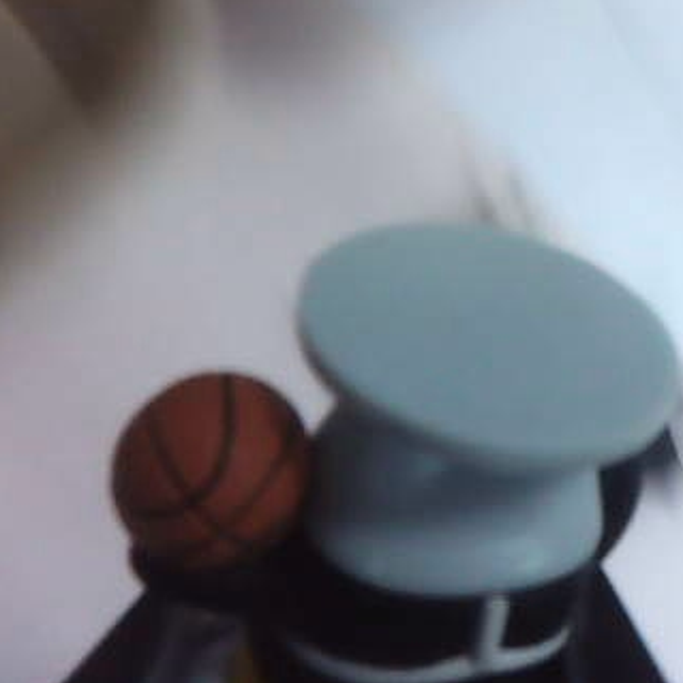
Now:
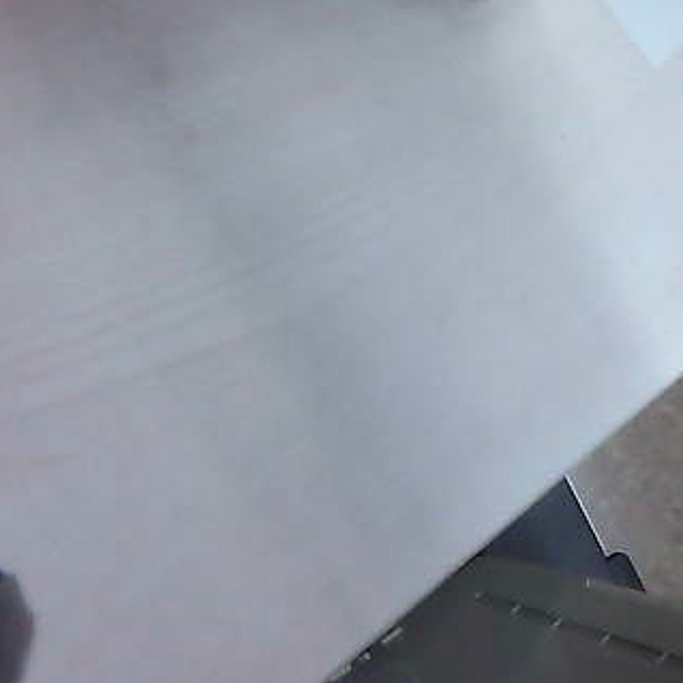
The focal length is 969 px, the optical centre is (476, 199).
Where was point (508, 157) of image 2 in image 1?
hidden
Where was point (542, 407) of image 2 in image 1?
out of view
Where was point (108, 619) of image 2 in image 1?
out of view
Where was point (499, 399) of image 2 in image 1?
out of view
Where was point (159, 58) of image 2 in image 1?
hidden
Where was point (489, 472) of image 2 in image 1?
out of view
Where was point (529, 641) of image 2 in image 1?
out of view
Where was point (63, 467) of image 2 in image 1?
out of view
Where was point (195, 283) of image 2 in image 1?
out of view
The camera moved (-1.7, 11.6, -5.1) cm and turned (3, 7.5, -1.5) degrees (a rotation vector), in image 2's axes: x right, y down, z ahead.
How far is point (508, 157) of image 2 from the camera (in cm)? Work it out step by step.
In image 1: hidden, so can't triangulate
Estimated depth ≈ 28.5 cm
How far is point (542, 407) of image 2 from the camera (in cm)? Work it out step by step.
In image 1: out of view, so can't triangulate
Estimated depth ≈ 28.0 cm
